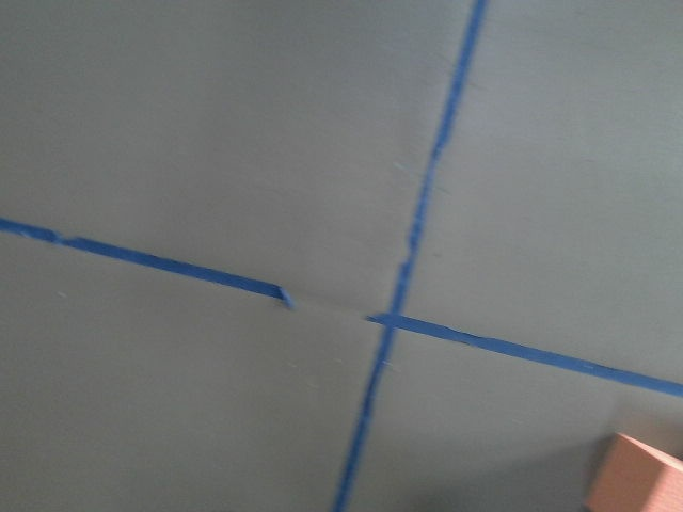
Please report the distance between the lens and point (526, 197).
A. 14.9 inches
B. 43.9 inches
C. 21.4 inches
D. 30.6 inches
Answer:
A.
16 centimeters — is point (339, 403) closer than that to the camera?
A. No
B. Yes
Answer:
A.
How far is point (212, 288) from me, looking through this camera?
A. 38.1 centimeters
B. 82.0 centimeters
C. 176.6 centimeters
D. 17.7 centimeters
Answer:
A.
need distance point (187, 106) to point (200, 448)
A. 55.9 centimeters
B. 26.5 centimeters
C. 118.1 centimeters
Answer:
B.
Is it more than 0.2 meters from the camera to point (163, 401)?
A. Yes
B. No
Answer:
A.
